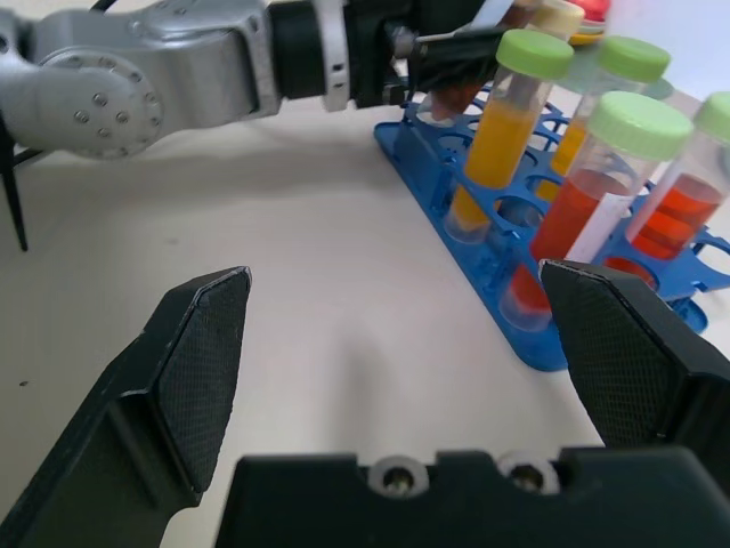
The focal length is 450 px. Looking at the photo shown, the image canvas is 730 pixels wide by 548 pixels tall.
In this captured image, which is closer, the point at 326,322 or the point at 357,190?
the point at 326,322

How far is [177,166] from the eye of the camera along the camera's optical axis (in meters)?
0.278

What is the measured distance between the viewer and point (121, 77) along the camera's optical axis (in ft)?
0.643

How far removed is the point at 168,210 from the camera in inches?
9.66

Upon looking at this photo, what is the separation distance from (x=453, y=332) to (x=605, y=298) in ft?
0.469

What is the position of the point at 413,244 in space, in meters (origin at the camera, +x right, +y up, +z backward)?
(0.031, 0.017, -0.262)

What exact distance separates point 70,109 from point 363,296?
158 millimetres

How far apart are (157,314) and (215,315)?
1.2 cm

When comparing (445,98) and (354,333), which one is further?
(445,98)

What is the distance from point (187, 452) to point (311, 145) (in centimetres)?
28.5

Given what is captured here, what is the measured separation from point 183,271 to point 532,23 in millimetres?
239

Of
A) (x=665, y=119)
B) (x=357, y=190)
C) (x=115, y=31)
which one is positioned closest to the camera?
(x=665, y=119)

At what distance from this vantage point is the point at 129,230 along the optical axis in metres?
0.230

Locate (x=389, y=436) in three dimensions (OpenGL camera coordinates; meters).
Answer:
(0.012, -0.062, -0.173)

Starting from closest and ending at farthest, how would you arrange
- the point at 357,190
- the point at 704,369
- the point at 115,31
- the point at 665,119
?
the point at 704,369 → the point at 665,119 → the point at 115,31 → the point at 357,190

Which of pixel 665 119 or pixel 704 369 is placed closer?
pixel 704 369

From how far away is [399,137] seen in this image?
30.9 centimetres

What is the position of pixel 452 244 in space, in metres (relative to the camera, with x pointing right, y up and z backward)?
(0.053, 0.017, -0.259)

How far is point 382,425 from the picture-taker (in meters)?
0.176

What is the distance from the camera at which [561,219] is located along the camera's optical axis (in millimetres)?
187

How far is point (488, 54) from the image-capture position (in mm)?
233

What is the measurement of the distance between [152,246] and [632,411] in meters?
0.216

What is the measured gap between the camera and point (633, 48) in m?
0.221
